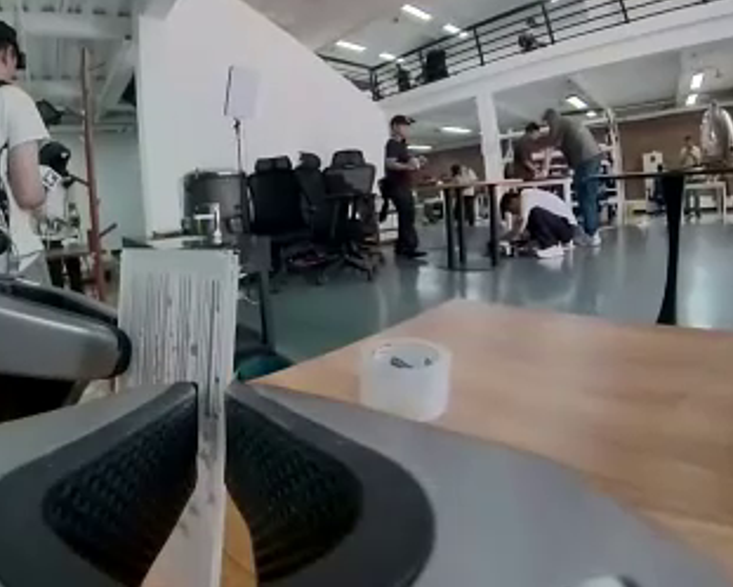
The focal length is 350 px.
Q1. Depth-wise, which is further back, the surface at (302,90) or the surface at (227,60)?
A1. the surface at (302,90)

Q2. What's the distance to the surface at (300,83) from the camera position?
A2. ~3.48 meters

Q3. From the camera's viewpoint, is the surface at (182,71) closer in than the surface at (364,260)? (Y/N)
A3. Y

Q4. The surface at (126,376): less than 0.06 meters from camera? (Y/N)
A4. N

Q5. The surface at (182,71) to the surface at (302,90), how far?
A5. ~1.51 meters

